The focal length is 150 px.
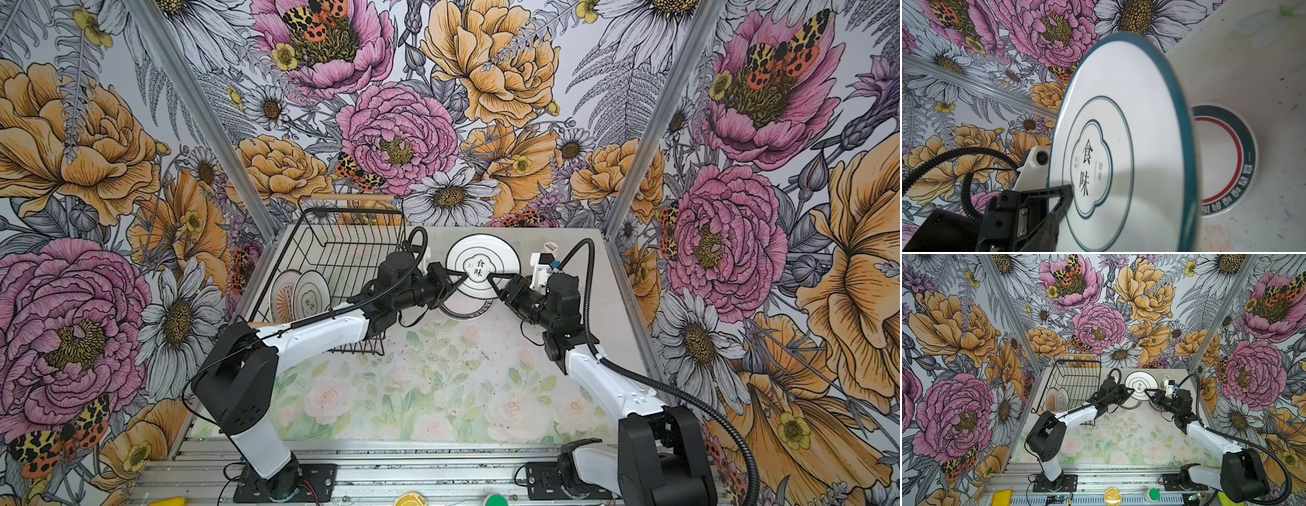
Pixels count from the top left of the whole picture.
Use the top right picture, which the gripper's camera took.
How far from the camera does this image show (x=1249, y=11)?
0.291 metres

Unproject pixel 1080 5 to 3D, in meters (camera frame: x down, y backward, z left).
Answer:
(-0.280, -0.388, 0.060)

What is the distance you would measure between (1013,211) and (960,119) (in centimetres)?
76.5

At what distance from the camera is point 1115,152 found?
0.116m

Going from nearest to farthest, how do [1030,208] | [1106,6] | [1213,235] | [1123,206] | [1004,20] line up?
[1123,206]
[1030,208]
[1213,235]
[1106,6]
[1004,20]

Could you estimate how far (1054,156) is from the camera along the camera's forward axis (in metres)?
0.203

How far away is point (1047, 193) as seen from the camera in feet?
0.528

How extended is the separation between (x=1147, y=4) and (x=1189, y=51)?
0.144m

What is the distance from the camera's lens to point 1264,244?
0.175 meters

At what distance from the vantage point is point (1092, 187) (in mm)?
131

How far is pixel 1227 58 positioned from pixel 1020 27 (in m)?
0.533

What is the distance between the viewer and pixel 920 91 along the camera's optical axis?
24.33 inches

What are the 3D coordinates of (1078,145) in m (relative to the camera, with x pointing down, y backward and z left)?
(0.022, -0.165, 0.029)

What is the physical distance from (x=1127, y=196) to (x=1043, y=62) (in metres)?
0.589

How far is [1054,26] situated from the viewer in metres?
0.442

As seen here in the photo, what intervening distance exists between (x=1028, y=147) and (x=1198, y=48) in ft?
2.583

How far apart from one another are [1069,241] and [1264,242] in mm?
225

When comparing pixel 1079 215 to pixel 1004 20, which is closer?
pixel 1079 215

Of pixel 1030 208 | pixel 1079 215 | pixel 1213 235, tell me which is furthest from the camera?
pixel 1213 235

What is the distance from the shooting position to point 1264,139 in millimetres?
209

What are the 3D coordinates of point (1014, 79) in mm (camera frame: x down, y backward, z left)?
(-198, -676, 415)

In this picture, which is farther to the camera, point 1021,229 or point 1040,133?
point 1040,133

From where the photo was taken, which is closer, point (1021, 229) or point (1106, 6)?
point (1021, 229)
